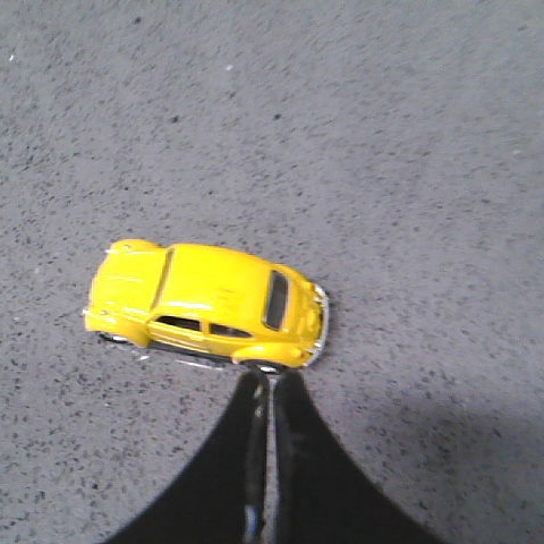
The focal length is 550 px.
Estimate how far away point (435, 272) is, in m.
0.28
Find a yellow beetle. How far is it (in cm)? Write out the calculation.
Position in the image: (232, 305)
Edge pixels: (93, 279), (327, 324)
Size in the image = sqrt((327 - 93)^2 + (324 - 279)^2) = 238 px
Real size ≈ 10.9 cm
Depth = focal length * real size / size in the image = 550 * 10.9 / 238 = 25.2 cm
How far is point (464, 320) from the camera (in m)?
0.27
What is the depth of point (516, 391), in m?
0.25
